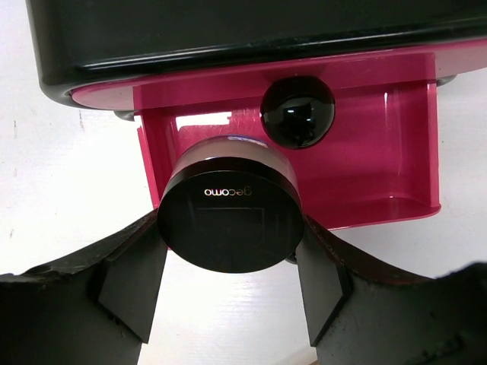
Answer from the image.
<question>How wide does the hand have to open to take the black round compact at pixel x=230, y=216?
(A) 28 millimetres
(B) 55 millimetres</question>
<answer>(B)</answer>
<question>Tell me the distance from the camera to the black round compact at pixel x=230, y=216.
(A) 384 millimetres
(B) 176 millimetres
(C) 260 millimetres
(D) 119 millimetres</question>
<answer>(D)</answer>
